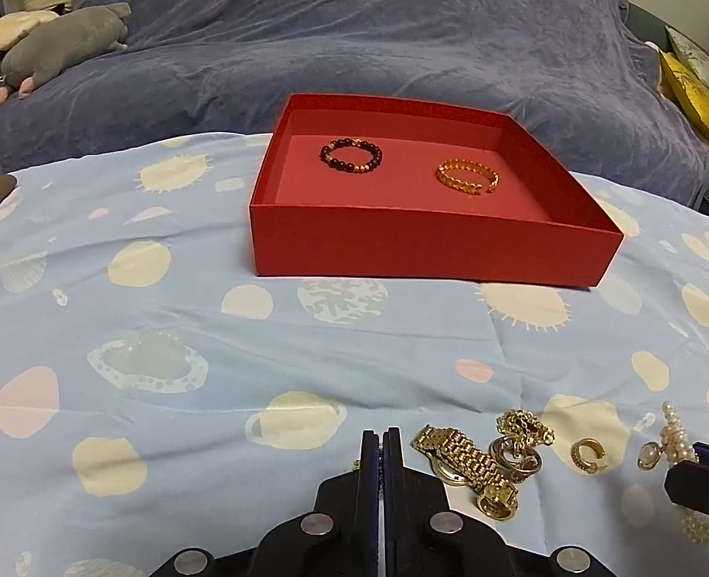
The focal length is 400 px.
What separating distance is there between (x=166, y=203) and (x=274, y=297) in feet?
0.475

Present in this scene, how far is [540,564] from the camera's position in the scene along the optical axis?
60 millimetres

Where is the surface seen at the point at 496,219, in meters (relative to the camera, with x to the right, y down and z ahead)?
(0.080, -0.041, 0.220)

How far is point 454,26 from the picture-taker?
998 millimetres

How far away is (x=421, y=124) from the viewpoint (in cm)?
41.1

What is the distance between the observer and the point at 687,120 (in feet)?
3.121

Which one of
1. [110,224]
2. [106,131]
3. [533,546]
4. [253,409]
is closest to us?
[533,546]

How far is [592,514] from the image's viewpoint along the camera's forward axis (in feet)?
0.458

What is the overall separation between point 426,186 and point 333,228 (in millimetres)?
157

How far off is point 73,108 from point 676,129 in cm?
163.2

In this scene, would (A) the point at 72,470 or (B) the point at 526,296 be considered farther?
(B) the point at 526,296

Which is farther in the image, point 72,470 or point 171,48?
point 171,48

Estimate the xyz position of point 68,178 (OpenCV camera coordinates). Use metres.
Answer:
(-0.296, -0.124, 0.333)

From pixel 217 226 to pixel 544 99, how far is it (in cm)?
85.5

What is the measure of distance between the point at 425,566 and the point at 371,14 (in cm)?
124.0

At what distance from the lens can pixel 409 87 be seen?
764 millimetres

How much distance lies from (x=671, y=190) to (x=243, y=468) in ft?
4.018

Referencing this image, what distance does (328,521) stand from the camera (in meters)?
0.074

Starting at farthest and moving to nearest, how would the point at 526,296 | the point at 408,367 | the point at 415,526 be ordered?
the point at 526,296, the point at 408,367, the point at 415,526

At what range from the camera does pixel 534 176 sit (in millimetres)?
353

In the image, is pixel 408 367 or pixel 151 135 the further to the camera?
pixel 151 135

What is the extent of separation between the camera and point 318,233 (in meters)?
0.223

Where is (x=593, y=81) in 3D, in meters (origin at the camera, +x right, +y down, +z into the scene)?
(0.706, -0.669, 0.973)
